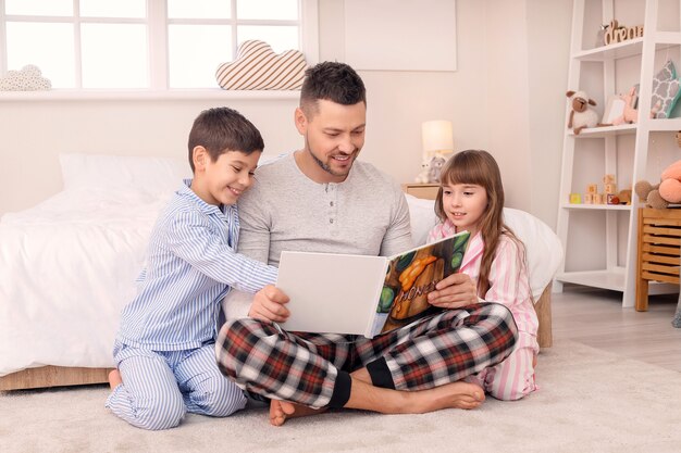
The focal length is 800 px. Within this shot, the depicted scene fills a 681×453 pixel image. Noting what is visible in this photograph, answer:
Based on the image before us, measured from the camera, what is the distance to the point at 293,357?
1690mm

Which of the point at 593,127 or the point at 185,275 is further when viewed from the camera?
the point at 593,127

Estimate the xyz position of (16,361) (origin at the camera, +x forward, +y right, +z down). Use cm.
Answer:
(212, -86, 36)

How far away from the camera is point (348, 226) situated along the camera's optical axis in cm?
195

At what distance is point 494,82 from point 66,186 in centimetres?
249

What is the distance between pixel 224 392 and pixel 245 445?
22 centimetres

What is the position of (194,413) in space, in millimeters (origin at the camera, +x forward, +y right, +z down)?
(1948, -357, 457)

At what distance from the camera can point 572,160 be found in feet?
14.1

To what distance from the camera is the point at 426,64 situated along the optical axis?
4723 mm

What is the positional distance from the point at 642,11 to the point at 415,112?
134cm

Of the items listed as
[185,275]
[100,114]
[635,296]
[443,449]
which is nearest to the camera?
[443,449]

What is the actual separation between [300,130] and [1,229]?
95cm

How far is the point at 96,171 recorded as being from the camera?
12.9 feet

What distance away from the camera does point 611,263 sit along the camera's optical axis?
4.42 m

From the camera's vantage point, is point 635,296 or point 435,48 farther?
point 435,48

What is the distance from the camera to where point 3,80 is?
411 cm

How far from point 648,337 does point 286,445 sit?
1.77 metres

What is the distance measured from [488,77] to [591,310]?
1778 millimetres

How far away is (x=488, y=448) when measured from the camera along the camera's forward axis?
5.38ft

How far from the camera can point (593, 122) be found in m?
4.17

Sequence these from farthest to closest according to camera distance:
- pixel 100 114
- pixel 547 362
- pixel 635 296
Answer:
pixel 100 114 → pixel 635 296 → pixel 547 362

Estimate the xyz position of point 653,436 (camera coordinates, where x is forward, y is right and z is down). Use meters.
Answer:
(1.70, 0.67, 0.45)
